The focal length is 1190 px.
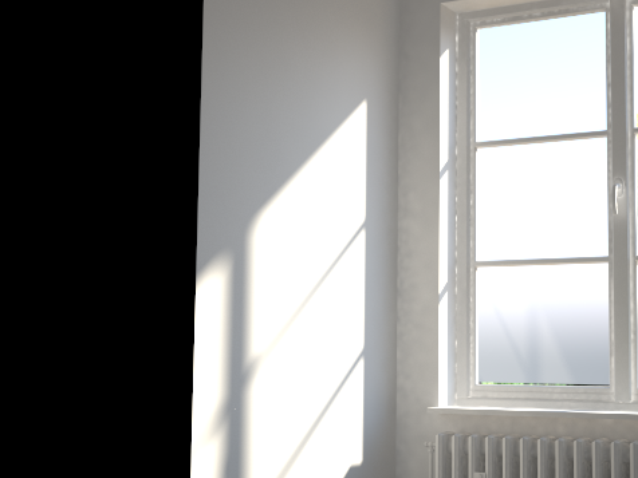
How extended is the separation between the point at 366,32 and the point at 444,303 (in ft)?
3.45

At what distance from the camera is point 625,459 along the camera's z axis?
3892mm

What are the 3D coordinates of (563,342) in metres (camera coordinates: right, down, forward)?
(0.90, 0.38, 4.35)

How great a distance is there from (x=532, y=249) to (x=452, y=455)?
0.84 meters

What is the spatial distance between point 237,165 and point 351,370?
37.5 inches

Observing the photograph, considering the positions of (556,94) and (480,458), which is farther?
(556,94)

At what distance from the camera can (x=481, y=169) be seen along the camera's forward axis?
15.1 ft

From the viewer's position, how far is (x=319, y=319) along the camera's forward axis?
13.2 feet

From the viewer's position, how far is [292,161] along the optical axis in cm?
392

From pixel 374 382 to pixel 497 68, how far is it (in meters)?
1.31

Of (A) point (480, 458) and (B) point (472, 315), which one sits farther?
(B) point (472, 315)

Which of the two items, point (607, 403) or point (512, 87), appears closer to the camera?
point (607, 403)

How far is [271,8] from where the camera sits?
3.85 m

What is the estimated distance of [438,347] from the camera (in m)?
4.40

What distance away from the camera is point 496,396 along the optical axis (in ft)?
14.6

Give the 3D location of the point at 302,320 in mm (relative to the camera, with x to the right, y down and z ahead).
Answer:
(-54, 270, 3928)

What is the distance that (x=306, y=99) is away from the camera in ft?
13.2

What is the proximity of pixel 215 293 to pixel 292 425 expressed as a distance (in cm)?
59

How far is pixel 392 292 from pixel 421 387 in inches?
14.7

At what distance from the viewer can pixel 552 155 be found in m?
4.45

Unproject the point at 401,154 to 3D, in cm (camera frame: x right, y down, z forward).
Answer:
(32, -33, 457)
